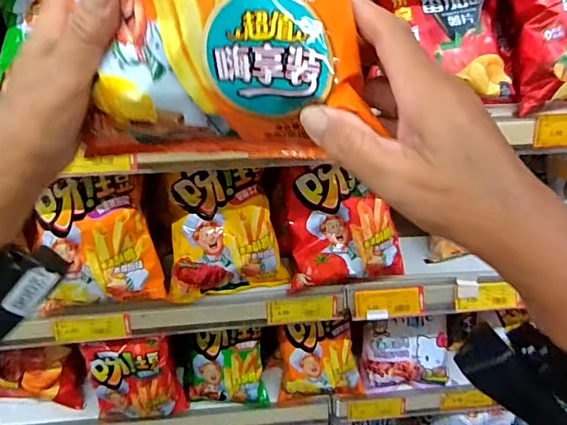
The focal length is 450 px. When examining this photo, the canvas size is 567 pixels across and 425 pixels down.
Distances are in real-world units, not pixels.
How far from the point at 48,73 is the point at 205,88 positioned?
0.307 ft

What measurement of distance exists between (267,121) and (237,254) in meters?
0.36

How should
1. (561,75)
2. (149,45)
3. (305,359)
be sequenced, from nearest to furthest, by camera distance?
(149,45) < (561,75) < (305,359)

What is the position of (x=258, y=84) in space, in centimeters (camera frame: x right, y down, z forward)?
(-1.3, -6.7, 23.3)

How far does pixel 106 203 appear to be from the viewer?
54.7 cm

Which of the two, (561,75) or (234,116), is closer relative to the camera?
(234,116)

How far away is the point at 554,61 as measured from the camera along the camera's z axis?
0.51 m

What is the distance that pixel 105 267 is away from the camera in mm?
567

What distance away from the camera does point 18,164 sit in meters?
0.26

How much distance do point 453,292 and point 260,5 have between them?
55.3cm

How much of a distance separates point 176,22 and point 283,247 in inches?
18.38

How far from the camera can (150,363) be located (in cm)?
64.5

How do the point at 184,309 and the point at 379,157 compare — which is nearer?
the point at 379,157

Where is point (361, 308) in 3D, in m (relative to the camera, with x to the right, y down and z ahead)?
(0.106, 0.130, 0.634)

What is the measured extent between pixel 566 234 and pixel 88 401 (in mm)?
763

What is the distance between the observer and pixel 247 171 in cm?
57.8

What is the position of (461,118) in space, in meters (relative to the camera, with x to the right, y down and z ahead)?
(0.083, -0.044, 0.213)

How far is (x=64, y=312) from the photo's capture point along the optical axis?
575 millimetres

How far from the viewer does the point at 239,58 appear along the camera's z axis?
0.23 m

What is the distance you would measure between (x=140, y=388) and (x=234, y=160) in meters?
0.39

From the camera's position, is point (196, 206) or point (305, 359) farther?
point (305, 359)

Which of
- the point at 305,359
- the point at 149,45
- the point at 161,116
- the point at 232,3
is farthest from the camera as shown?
the point at 305,359

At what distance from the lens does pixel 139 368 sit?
0.65 meters
